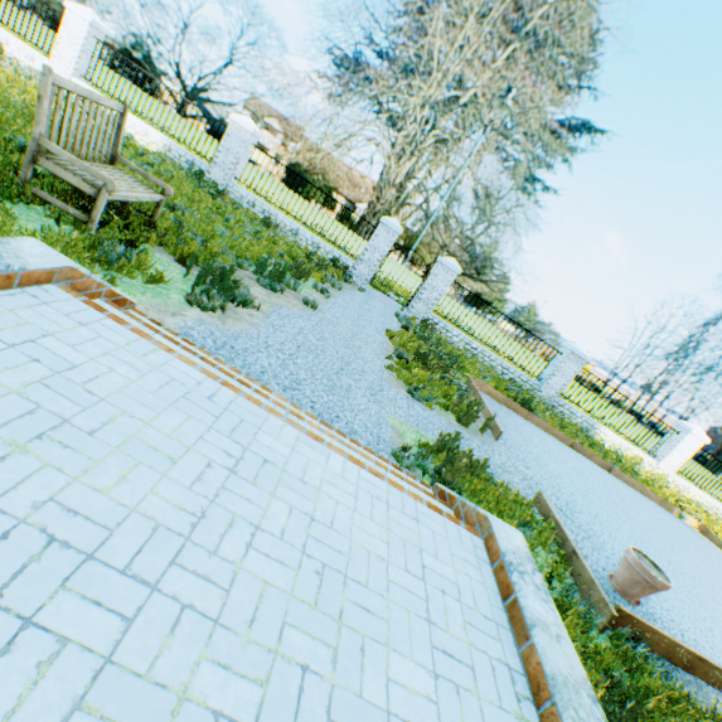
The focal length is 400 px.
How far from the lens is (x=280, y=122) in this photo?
58.4m

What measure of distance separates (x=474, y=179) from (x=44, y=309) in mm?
69161

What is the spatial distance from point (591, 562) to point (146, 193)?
24.7ft

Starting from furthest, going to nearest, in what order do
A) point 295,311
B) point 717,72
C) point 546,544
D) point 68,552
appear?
point 717,72 > point 295,311 > point 546,544 > point 68,552

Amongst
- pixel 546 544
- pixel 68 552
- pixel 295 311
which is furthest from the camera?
pixel 295 311

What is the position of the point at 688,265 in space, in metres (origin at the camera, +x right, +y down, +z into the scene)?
(45.90, -13.44, 55.89)

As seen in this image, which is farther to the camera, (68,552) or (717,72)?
(717,72)

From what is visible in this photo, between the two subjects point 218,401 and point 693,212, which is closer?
point 218,401

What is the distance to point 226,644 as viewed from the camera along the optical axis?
1298 millimetres

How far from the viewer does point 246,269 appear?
7.46m

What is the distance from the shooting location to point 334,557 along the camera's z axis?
187 centimetres

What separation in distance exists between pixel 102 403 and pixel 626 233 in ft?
235

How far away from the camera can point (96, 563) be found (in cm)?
128

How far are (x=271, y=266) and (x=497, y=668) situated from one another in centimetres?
826

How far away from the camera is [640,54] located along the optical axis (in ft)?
162

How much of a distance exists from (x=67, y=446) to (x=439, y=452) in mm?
4212

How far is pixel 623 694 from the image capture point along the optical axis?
3.06 metres

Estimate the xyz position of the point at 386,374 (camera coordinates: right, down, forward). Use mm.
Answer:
(429, 233, 6853)

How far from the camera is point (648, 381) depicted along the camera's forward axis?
6049 centimetres

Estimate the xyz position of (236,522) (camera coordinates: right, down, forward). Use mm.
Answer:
(-530, 685, 1725)

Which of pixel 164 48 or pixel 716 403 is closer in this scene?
pixel 164 48

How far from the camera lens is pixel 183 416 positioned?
2.10 m

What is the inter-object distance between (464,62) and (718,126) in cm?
3297
